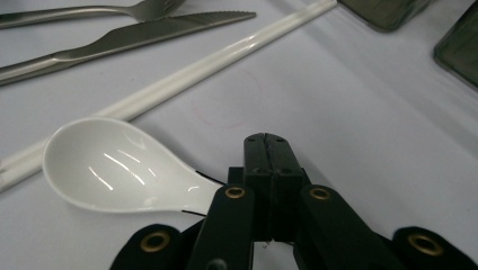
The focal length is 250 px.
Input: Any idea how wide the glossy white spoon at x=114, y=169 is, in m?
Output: Around 0.037 metres across.
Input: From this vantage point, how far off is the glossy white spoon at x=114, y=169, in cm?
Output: I'd say 9.9 centimetres.
